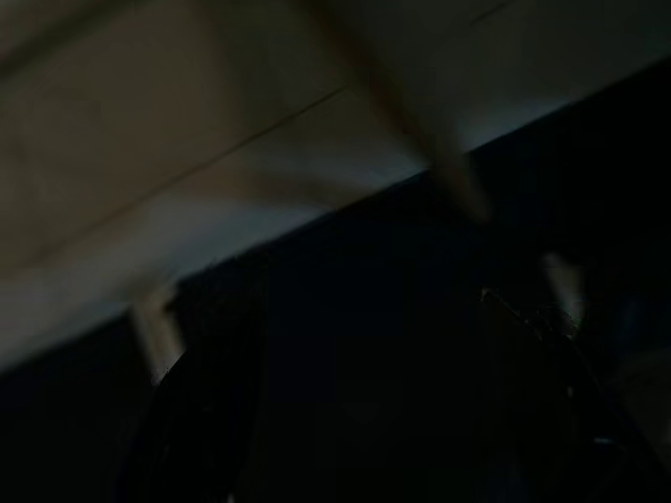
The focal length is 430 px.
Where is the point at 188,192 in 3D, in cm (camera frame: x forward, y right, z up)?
(82.4, -29.1, 11.4)

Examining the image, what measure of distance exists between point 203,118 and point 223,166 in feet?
0.345

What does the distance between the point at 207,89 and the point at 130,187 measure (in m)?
0.248

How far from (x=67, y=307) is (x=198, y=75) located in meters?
0.544

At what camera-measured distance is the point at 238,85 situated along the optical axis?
81.3cm

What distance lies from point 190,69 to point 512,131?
0.609 metres

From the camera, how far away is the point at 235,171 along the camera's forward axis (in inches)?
31.59

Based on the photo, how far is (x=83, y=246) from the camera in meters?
0.879

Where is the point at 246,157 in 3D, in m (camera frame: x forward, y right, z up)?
(0.798, -0.173, 0.175)

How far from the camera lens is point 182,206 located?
82.4 cm

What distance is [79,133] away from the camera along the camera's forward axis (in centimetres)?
89.2

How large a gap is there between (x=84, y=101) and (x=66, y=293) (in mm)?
403

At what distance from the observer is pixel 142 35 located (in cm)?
85.5

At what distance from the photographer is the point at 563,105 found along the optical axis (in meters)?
0.611

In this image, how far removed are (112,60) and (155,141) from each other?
20.0 cm

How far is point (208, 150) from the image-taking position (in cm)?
82.0

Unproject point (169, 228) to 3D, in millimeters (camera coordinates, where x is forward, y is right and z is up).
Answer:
(827, -329, 43)

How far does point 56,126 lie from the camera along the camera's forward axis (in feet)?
2.978
